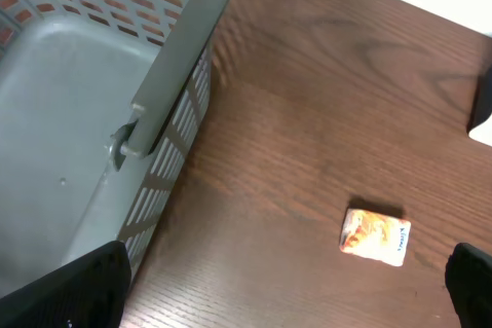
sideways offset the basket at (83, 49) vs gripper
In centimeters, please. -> left: 24.9
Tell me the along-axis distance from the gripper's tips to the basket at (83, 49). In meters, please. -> 0.344
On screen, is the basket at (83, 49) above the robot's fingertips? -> yes
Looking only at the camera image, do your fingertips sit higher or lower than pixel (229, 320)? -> higher
